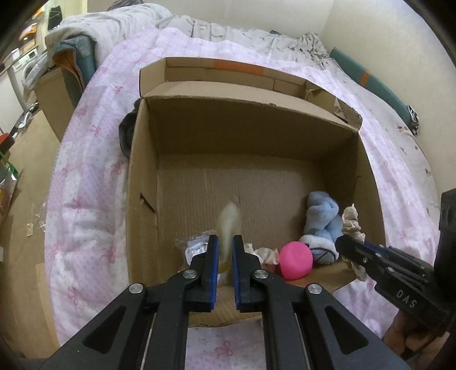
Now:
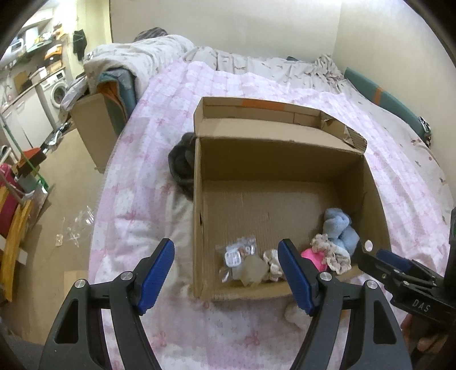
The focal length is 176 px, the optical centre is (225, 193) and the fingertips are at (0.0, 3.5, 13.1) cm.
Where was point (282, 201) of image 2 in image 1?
[258, 181]
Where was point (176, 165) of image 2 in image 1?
[127, 138]
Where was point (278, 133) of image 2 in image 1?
[255, 96]
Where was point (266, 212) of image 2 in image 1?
[239, 194]
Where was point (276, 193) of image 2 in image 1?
[251, 172]
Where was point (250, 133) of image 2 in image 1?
[217, 92]
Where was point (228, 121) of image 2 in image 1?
[192, 83]
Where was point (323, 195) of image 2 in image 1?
[308, 176]
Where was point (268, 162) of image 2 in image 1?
[239, 131]
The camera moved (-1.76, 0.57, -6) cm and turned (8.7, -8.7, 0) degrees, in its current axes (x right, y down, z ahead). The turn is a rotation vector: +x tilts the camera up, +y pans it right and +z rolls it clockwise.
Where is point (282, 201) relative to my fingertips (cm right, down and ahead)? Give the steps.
Same point in image 1: (258, 181)
Lens distortion: small
Without the rotation = (258, 181) rotated by (-8.7, 8.7, 0) degrees = (287, 208)
Parallax in y = 208 - 201 = 7 px, too small to triangulate
Depth by eye ≈ 29.4 cm
Right of the camera ≈ 9.8 cm
Down from the camera ≈ 1.4 cm
Offset = (right, down, depth) - fingertips = (9.8, 1.4, 29.4) - (0.0, 3.5, 13.1) = (9.8, -2.1, 16.3) cm
Is that point where the fingertips would close? no
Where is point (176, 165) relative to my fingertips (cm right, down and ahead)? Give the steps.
Same point in image 1: (127, 138)
Lens distortion: too large to triangulate
Depth by eye ≈ 30.9 cm
Right of the camera ≈ -9.1 cm
Down from the camera ≈ -5.0 cm
Offset = (right, down, depth) - fingertips = (-9.1, -5.0, 30.9) - (0.0, 3.5, 13.1) = (-9.1, -8.5, 17.8) cm
Is that point where the fingertips would close? no
